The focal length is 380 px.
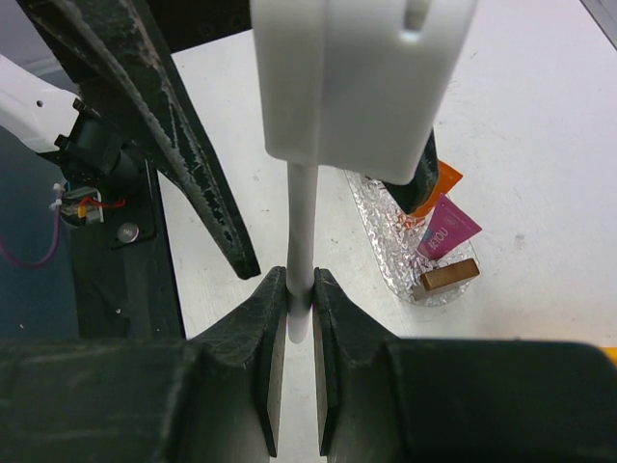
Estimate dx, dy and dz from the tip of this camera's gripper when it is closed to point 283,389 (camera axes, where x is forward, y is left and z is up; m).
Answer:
(0.297, 0.024, -0.169)

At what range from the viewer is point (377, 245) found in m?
0.490

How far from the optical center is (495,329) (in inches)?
17.57

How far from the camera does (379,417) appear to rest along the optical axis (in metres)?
0.042

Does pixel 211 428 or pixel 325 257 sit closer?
pixel 211 428

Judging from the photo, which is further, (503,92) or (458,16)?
(503,92)

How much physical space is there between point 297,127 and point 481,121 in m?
0.530

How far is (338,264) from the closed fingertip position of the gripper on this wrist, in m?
0.344

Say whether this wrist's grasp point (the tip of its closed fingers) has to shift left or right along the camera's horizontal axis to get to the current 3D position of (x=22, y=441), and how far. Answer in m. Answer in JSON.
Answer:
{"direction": "left", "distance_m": 0.018}

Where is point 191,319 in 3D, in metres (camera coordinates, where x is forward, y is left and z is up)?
(0.484, 0.147, -0.115)

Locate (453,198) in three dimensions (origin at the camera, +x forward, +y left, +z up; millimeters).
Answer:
(503, -195, 42)

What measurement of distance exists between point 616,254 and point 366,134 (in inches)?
20.79

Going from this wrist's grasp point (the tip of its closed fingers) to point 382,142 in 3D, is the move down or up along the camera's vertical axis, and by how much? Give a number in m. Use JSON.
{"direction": "up", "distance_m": 0.038}

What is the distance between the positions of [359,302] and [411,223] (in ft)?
0.384

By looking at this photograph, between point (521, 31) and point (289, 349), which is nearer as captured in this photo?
point (289, 349)

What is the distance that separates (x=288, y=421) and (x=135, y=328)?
0.226 m

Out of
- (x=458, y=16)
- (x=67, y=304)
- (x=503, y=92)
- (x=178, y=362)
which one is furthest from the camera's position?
(x=503, y=92)

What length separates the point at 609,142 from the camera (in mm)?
507

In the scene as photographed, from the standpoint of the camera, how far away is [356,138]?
3.37 inches

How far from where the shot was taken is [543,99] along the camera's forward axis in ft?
1.761

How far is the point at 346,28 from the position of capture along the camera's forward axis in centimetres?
6.9

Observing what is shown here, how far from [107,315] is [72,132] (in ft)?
0.765

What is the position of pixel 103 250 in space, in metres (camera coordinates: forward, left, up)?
(0.524, 0.282, -0.028)

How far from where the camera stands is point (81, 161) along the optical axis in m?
0.429

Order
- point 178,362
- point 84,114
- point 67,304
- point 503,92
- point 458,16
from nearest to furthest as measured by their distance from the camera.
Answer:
point 178,362 < point 458,16 < point 84,114 < point 67,304 < point 503,92

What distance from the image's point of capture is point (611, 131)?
511 millimetres

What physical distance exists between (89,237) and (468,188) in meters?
0.528
